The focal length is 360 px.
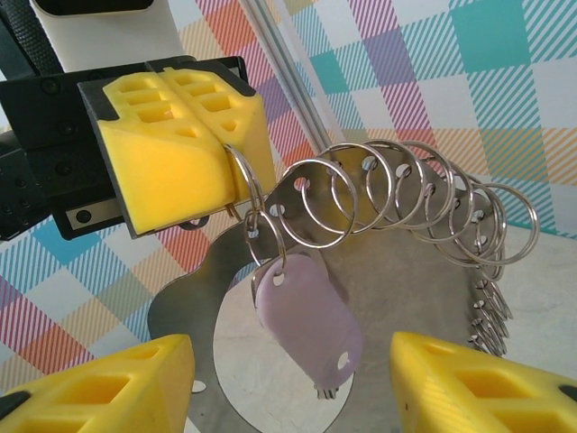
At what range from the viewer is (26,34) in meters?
0.180

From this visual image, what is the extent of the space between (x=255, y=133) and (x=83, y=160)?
0.081 m

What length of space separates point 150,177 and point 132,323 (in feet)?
2.624

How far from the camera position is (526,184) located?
1.738ft

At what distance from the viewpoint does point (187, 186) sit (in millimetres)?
93

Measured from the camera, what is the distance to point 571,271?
46.3 centimetres

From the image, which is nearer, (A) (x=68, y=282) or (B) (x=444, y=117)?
(B) (x=444, y=117)

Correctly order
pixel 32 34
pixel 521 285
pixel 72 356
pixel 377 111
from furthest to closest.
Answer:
pixel 72 356 → pixel 377 111 → pixel 521 285 → pixel 32 34

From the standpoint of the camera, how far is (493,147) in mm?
535

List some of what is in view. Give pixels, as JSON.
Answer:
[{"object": "keyring", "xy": [311, 320]}]

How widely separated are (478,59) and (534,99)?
0.088m

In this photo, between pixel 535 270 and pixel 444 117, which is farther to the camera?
pixel 444 117

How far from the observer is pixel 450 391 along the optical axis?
0.202 ft

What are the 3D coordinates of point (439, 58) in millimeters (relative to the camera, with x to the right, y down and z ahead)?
(228, -234, 516)

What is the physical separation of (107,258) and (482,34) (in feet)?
2.476

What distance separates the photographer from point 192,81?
12.5cm

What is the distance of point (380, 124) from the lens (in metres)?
0.711

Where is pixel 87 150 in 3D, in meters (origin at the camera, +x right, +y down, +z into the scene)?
(-0.079, -0.027, 0.140)
